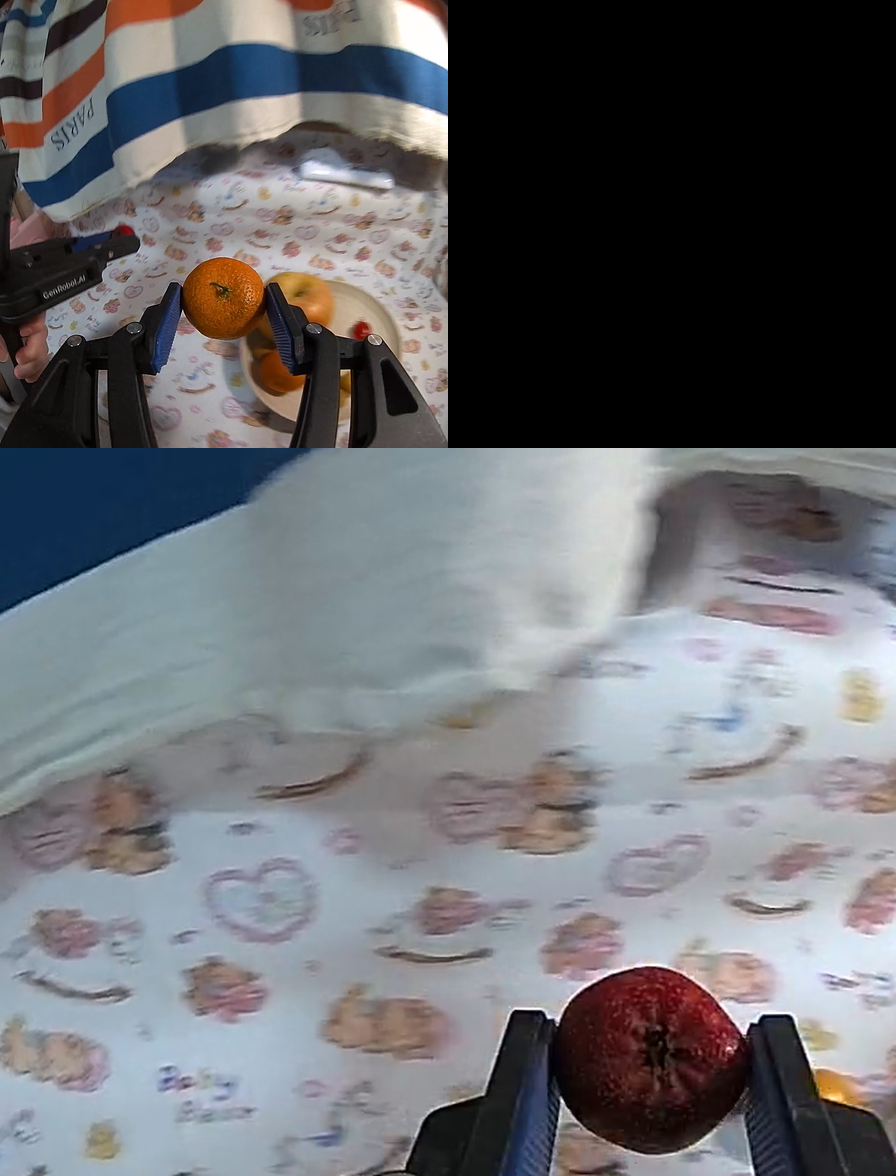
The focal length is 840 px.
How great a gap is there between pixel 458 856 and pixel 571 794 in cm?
4.1

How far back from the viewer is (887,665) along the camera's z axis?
25.1cm

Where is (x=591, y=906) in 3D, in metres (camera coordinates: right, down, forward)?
(0.050, 0.033, 0.290)

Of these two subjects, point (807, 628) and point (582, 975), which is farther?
point (582, 975)

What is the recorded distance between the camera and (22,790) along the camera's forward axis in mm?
189

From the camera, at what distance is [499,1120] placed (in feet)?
0.308

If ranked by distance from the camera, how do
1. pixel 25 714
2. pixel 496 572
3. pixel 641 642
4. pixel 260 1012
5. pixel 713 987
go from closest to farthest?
pixel 496 572 < pixel 25 714 < pixel 641 642 < pixel 260 1012 < pixel 713 987

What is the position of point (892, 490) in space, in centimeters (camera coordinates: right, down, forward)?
(10.4, -7.9, 17.0)

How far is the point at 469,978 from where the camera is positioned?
0.999 ft

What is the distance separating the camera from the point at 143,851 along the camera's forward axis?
0.249 m

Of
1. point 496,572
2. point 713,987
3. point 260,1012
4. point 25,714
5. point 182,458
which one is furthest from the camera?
point 713,987

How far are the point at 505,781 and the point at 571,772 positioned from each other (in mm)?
20

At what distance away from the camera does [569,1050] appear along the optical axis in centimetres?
11.4

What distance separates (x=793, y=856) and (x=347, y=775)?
0.168 meters

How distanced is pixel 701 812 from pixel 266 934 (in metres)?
0.150

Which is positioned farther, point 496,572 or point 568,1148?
point 568,1148

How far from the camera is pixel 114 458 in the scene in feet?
0.512

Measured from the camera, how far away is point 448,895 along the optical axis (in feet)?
0.888

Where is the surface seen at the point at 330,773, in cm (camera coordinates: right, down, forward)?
(-3.5, -1.1, 24.3)

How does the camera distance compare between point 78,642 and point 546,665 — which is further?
point 78,642

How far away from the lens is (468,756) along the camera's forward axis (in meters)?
0.244

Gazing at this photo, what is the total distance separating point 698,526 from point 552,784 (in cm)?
10.4

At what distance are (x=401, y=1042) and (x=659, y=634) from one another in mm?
170
